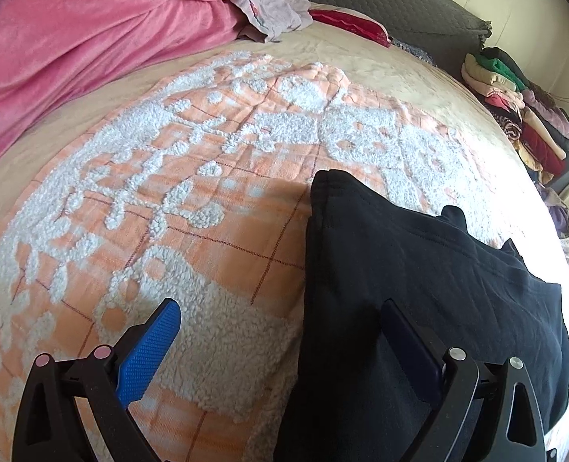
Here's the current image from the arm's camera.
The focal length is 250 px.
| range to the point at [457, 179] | 10.7in |
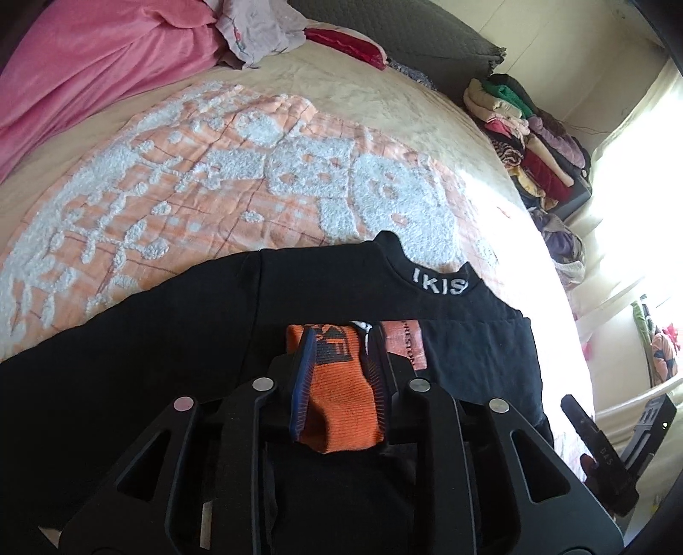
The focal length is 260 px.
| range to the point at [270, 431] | 2.5in |
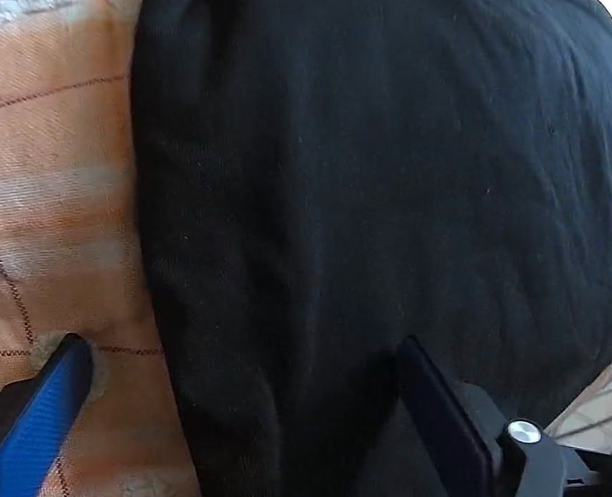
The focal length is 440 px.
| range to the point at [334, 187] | 4.4in |
